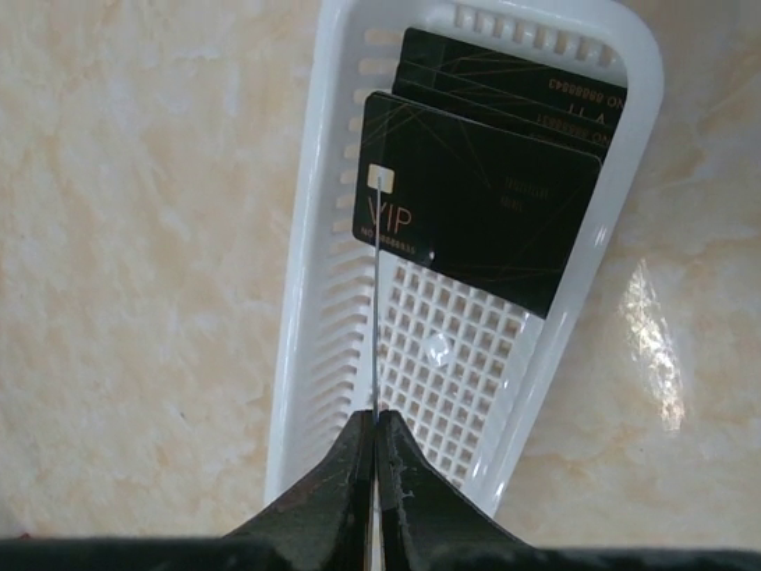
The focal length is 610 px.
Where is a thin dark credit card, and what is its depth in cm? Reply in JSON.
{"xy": [485, 188], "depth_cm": 19.6}
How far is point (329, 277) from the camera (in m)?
0.244
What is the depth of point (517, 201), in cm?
19.1
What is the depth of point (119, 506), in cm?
50.9
